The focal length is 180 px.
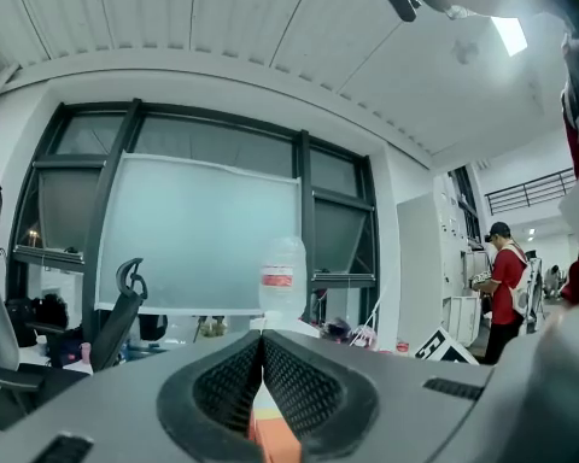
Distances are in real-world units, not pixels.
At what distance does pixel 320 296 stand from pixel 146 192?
2.10 meters

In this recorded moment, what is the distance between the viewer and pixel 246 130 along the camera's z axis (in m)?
1.72

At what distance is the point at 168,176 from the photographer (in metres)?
1.24

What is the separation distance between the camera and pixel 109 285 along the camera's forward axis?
89.1 cm

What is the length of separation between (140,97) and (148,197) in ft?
3.29

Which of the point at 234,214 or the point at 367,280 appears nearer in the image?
the point at 234,214

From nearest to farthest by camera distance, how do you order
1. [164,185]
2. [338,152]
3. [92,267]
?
[92,267] → [164,185] → [338,152]

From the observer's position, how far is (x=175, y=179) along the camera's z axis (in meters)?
1.26

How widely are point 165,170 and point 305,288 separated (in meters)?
1.38

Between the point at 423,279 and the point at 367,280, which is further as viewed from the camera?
the point at 367,280

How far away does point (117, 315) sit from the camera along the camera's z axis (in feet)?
1.60

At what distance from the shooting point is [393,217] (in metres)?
1.88

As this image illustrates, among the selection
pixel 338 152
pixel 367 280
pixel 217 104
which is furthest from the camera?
pixel 338 152

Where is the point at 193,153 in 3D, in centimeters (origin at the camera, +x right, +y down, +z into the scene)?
(-85.1, -73.4, 145.9)

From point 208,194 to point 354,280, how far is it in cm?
158.0

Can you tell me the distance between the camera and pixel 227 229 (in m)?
1.40

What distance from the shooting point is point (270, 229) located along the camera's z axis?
1.57 metres

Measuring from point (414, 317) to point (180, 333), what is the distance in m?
2.07

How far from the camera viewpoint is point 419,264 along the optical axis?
1.56 metres

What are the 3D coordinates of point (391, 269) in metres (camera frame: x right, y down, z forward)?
(1.065, 0.377, 1.803)

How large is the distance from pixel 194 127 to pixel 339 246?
77.31 inches

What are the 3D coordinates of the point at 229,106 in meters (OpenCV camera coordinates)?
(-0.511, -1.180, 1.467)

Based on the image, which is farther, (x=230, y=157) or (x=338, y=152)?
(x=338, y=152)
